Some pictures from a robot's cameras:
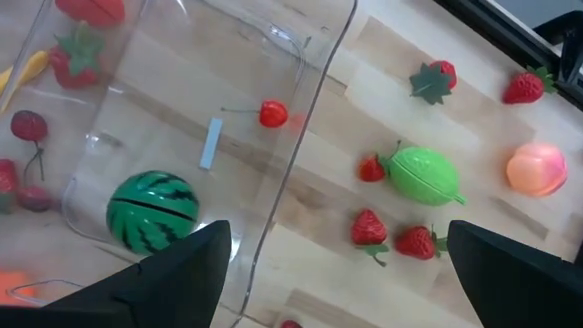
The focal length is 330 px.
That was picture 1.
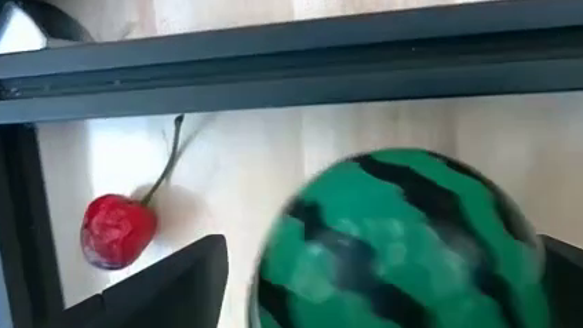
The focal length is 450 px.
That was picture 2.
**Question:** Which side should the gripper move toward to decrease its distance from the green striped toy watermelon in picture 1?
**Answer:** left

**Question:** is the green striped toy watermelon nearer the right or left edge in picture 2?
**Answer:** right

